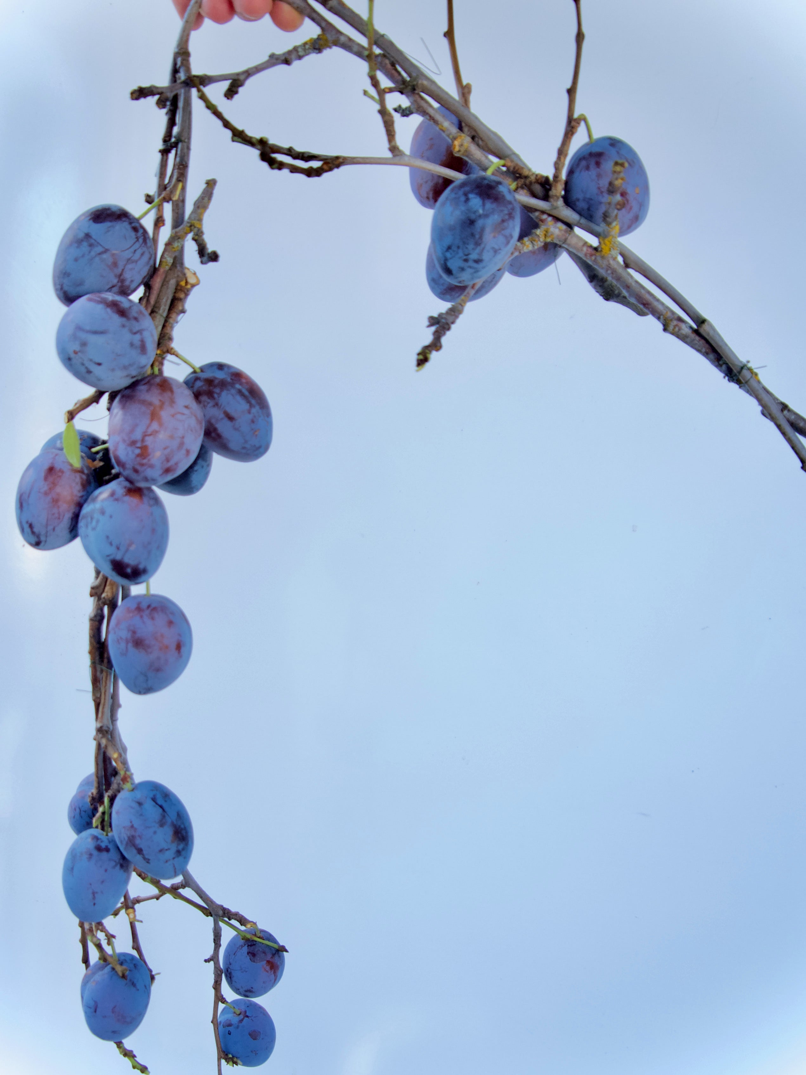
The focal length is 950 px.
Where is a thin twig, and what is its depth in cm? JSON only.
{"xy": [243, 74], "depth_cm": 33.7}
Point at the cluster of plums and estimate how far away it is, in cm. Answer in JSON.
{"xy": [132, 554], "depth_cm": 32.5}
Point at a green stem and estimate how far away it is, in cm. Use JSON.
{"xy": [254, 936], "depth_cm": 39.2}
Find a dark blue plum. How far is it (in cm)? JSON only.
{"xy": [474, 228], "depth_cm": 31.3}
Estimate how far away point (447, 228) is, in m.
0.318
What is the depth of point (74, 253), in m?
0.332
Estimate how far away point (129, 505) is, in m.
0.325
